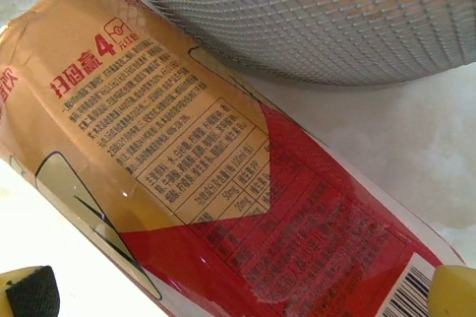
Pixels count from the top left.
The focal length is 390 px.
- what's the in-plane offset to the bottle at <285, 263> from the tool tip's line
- 10 mm right; 6 mm up
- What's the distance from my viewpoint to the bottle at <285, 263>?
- 92 mm
